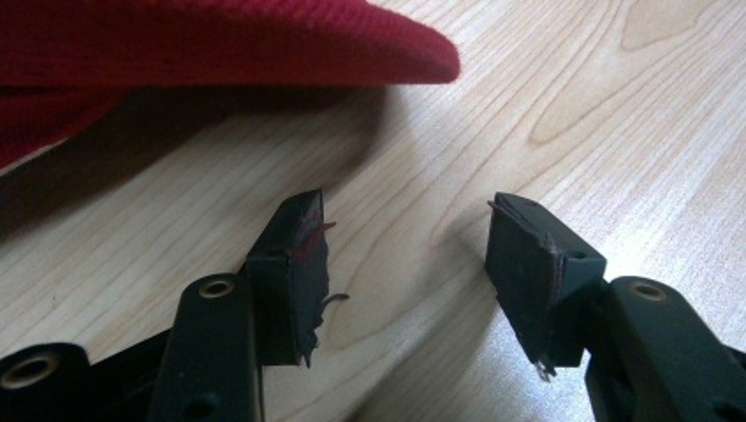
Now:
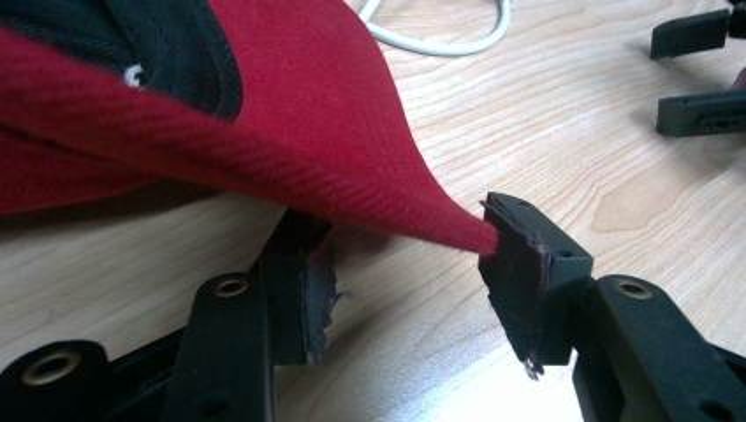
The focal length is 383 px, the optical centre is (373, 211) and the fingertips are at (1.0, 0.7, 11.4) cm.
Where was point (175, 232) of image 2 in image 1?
[148, 209]
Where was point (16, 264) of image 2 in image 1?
[11, 263]
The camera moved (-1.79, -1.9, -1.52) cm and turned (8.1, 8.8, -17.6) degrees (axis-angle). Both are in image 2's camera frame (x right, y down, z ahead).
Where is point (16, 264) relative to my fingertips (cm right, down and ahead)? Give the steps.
In image 1: (11, 263)
Lens distortion: small
Without the rotation = (11, 263) rotated by (-8.1, -8.8, 17.6) degrees = (-132, 188)
Shift in x = -132 - 16 = -148 px
Pixels from centre = -132 - 373 = -505 px
Depth = (focal length * move right - pixels from centre * move ahead) / shift = (383 * (-1.79) - (-505) * (-1.52)) / (-148) = (-685.57 - 767.6) / (-148) = -1453.17 / (-148) = 9.8 cm
Right of the camera = (x - centre x) * depth / focal length = (16 - 373) * 9.8 / 383 = -9.1 cm
Down from the camera = (y - centre y) * depth / focal length = (264 - 211) * 9.8 / 383 = 1.4 cm
From the fingertips = (right, down, depth) - fingertips = (-9.1, 1.4, 9.8) - (1.0, 0.7, 11.4) = (-10.1, 0.7, -1.6) cm
Between the fingers? no
